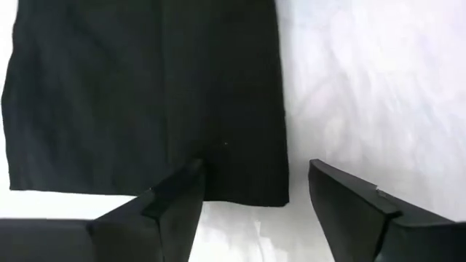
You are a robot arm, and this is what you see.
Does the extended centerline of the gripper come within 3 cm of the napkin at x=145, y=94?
No.
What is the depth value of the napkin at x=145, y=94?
Approximately 13.3 cm.
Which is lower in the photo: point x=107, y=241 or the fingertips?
Point x=107, y=241.
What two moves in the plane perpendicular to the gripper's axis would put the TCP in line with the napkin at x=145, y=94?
6.1 cm to the left and 3.0 cm up.
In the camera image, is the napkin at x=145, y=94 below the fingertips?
No.
